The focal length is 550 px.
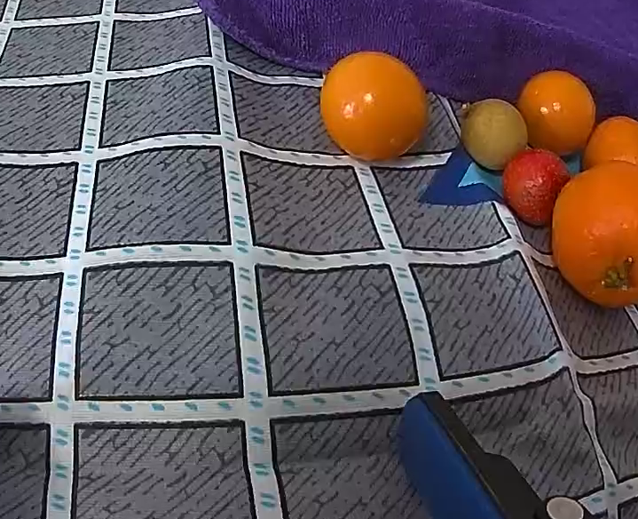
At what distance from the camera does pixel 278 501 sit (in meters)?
0.102

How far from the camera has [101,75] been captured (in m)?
0.169

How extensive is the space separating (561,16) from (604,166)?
181mm

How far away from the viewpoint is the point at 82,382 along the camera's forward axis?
10.8 centimetres

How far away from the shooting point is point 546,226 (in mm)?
166

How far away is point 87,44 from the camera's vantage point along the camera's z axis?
0.581ft

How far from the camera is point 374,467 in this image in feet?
0.365

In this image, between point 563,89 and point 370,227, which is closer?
point 370,227

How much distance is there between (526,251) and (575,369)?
1.52 inches

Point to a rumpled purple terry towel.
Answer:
(517, 3)

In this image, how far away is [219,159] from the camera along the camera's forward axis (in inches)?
5.91

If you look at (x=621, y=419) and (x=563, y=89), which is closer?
(x=621, y=419)

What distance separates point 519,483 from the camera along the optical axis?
3.22 inches

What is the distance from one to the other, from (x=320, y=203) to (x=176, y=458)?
0.267 feet

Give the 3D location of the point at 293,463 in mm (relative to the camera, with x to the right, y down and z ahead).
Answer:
(-4, 42, 108)

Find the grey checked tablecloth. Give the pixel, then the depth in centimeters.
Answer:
(65, 217), 13.3 centimeters

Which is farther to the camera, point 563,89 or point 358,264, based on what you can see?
point 563,89

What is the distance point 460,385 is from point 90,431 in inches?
3.37

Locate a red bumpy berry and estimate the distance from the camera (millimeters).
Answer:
[537, 186], 160 millimeters

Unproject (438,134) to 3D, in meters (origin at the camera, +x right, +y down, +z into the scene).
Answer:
(0.043, -0.042, 0.184)
